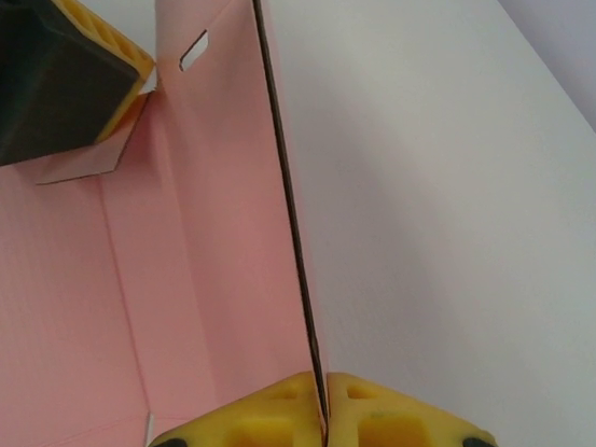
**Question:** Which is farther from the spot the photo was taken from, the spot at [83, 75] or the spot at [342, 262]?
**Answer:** The spot at [342, 262]

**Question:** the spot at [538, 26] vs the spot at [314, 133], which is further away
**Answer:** The spot at [538, 26]

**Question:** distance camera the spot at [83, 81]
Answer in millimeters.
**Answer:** Approximately 136 millimeters

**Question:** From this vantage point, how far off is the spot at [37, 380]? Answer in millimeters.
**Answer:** Approximately 178 millimeters

